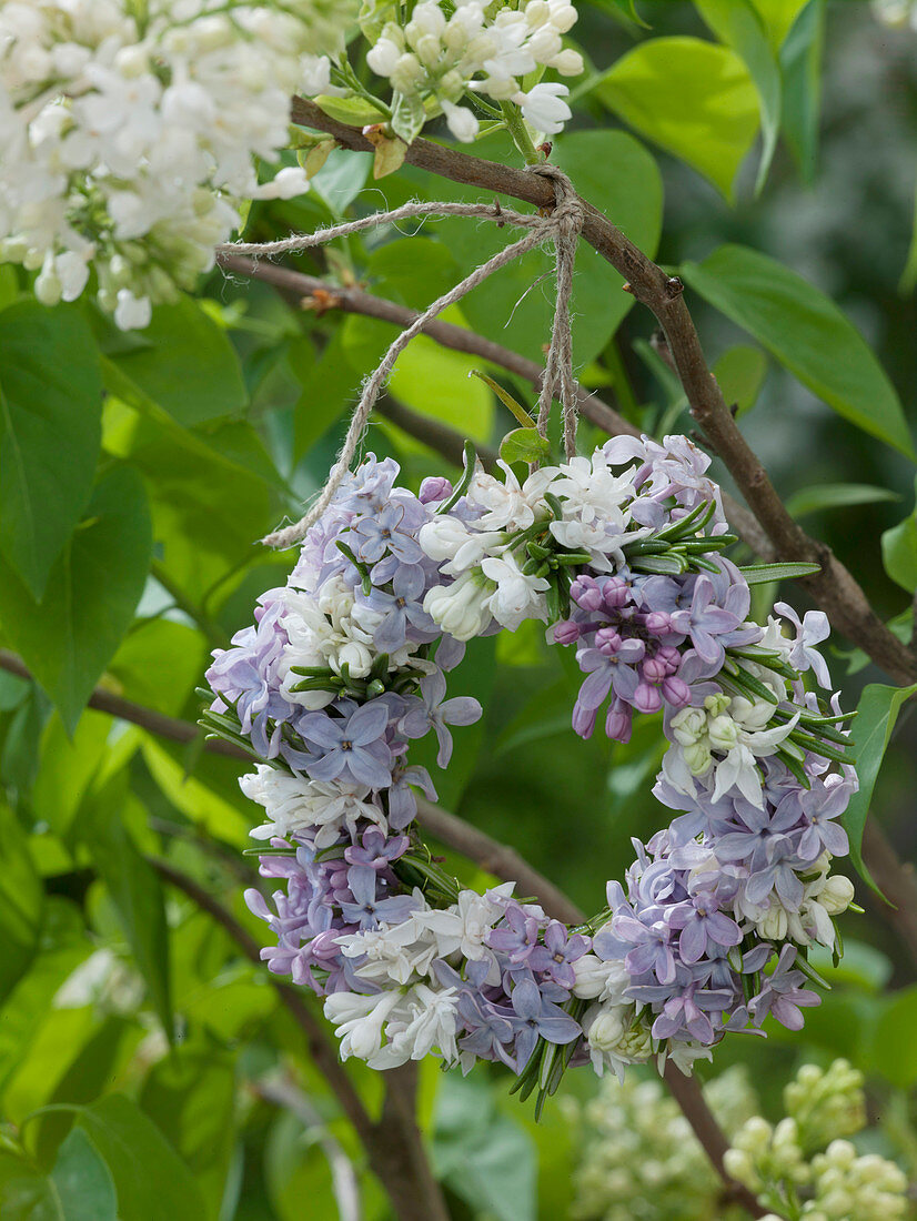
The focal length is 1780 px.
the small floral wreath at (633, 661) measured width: 140 mm
